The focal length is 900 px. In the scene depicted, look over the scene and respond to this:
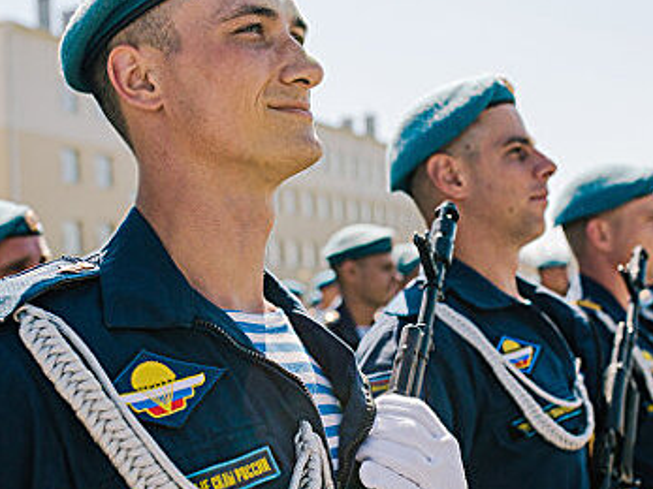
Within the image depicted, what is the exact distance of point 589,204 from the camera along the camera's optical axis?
390 cm

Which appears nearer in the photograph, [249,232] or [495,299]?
[249,232]

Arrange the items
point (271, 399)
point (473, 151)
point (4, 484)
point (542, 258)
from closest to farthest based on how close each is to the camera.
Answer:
point (4, 484)
point (271, 399)
point (473, 151)
point (542, 258)

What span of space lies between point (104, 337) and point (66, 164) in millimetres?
31558

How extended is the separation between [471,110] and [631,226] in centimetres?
129

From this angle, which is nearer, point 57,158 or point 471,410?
point 471,410

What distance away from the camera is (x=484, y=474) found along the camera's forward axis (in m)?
2.48

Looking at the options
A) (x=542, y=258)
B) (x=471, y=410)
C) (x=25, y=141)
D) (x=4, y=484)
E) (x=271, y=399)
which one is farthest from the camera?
(x=25, y=141)

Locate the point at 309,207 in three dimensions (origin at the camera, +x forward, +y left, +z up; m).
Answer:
(46.32, 0.87, 1.88)

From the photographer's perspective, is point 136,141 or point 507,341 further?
point 507,341

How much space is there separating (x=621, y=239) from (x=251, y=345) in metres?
2.72

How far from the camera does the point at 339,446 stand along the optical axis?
1672 millimetres

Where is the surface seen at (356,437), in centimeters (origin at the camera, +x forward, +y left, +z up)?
(168, -6, -36)

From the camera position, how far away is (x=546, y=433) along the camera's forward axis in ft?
8.09

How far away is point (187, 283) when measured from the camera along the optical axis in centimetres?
151

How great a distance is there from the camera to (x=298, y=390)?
5.09ft

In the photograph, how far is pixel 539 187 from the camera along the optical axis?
115 inches

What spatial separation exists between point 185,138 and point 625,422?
1920mm

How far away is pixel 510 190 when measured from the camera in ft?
9.51

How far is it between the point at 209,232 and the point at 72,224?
31011mm

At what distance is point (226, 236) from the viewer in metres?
1.68

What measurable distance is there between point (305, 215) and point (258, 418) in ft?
146

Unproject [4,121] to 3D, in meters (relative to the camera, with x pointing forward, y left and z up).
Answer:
(29.37, 10.43, 4.00)
